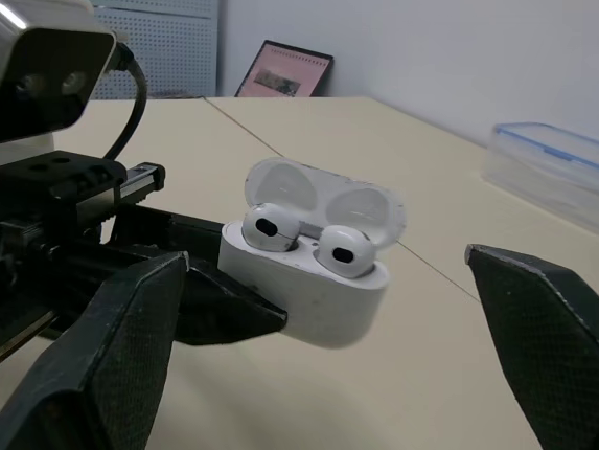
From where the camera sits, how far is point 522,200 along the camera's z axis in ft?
1.78

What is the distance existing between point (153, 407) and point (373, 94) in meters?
0.98

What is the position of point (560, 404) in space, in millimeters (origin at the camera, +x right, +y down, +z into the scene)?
(44, 30, 68)

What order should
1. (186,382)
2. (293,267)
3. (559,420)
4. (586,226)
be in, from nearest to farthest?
(559,420)
(293,267)
(186,382)
(586,226)

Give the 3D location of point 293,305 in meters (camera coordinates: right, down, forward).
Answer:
(-0.002, 0.023, 0.117)

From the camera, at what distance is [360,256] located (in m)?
0.11

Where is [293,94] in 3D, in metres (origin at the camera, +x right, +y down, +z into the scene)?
(-0.017, -0.352, 1.097)

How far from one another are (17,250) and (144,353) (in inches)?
2.81

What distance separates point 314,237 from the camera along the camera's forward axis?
122 millimetres

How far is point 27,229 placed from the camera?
0.12 m

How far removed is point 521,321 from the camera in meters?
0.08

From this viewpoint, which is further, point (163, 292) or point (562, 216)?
point (562, 216)

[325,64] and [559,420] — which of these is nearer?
[559,420]

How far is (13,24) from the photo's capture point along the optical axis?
9.4 centimetres

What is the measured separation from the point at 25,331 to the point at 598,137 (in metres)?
0.73

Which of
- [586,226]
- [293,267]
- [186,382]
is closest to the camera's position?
[293,267]

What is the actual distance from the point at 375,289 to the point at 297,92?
3.412 feet

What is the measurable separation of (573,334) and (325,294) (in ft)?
0.20

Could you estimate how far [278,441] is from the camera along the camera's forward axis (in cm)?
20.9

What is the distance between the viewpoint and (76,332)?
0.06 metres

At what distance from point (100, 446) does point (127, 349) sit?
1.4cm

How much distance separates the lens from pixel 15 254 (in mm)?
120

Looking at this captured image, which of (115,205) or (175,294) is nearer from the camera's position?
(175,294)
